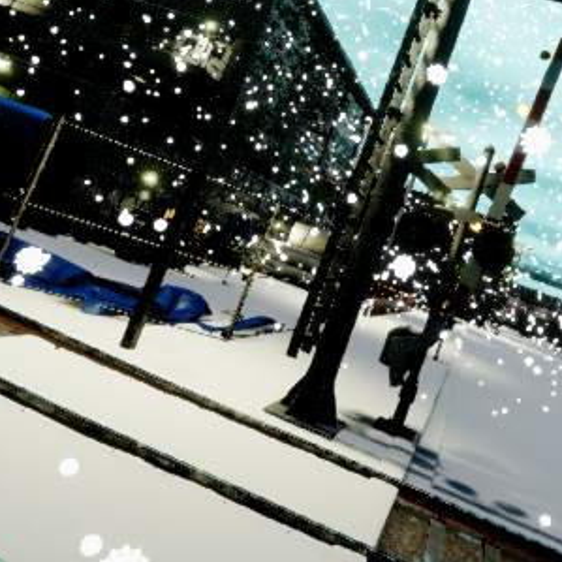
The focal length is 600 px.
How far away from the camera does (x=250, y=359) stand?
12250 mm

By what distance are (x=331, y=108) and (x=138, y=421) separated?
3753 centimetres

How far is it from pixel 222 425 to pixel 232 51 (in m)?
23.8

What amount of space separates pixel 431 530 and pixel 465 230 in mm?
4876

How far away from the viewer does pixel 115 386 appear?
829 centimetres

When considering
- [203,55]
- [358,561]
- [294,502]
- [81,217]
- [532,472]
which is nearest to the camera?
[358,561]

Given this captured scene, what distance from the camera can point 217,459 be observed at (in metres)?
7.06

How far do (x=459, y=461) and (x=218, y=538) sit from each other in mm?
6844

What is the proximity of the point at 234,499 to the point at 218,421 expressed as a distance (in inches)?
81.0

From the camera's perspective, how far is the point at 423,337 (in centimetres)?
1005

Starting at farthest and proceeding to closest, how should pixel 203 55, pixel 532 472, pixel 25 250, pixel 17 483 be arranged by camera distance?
pixel 203 55
pixel 532 472
pixel 17 483
pixel 25 250

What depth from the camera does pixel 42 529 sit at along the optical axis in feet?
16.1

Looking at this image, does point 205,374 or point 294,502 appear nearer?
point 294,502

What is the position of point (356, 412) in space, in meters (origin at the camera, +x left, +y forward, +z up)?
(-1.39, 10.96, -2.21)

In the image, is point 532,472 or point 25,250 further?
point 532,472

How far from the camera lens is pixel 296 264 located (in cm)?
3504

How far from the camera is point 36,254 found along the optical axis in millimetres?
3897

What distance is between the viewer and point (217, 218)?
95.8 feet

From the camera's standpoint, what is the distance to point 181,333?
12.5 m

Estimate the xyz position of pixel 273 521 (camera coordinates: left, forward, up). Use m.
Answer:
(-0.01, 6.08, -2.13)

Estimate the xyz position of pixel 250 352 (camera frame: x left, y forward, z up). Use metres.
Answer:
(0.49, 12.92, -1.34)

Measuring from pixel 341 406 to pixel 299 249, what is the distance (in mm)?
27343

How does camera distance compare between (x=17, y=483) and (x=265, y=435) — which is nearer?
(x=17, y=483)
